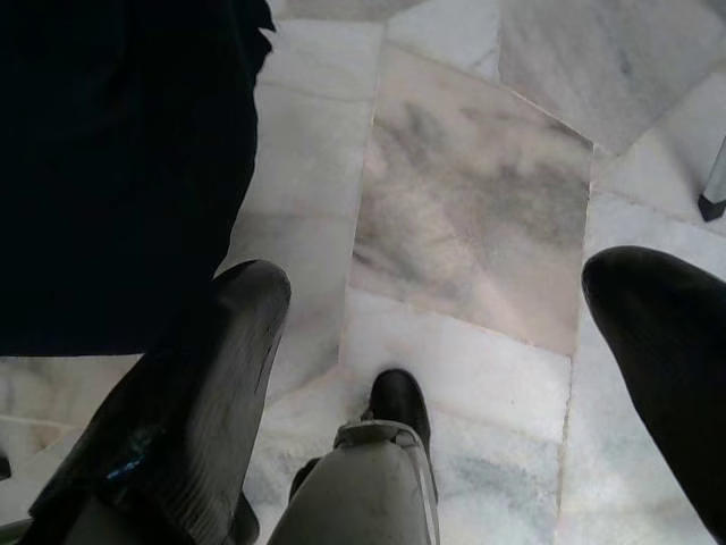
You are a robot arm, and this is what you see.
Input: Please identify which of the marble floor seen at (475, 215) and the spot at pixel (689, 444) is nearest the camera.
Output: The closer one is the spot at pixel (689, 444).
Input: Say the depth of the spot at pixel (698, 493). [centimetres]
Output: Depth: 7.0 cm.
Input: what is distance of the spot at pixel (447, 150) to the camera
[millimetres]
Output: I'd say 632 mm.
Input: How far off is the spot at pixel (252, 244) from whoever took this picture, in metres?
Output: Somewhere near 0.637 m.
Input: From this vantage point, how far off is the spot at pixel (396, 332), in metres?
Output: Its depth is about 0.609 m.
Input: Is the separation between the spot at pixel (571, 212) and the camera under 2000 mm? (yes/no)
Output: Yes.
